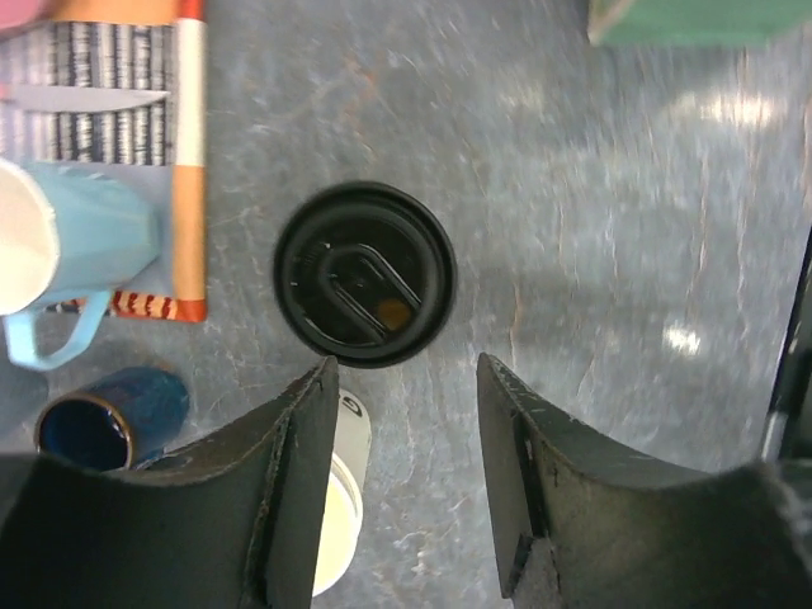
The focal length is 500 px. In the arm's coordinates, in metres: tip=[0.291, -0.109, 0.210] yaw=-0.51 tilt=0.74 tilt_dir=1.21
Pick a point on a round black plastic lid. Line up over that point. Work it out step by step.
Round black plastic lid: pixel (364, 267)
Where the gripper would land: (433, 321)
Offset right in the picture ≈ -0.030 m
Offset up in the picture ≈ 0.025 m
Picture right, in the arm's axes = (cos(yaw), sin(yaw)) = (cos(-0.51), sin(-0.51)) = (0.873, -0.488)
Picture up, in the arm's axes = (-sin(yaw), cos(yaw)) = (0.488, 0.873)
Move = offset right × picture right + offset up × picture up = -0.030 × (0.873, -0.488) + 0.025 × (0.488, 0.873) = (-0.014, 0.036) m
Target = tip + move = (0.291, -0.109) + (-0.014, 0.036) = (0.277, -0.073) m
Length of the move = √((-0.014)² + 0.036²) = 0.039 m
Already lined up (within 0.02 m)? 0.039 ≥ 0.02, so no
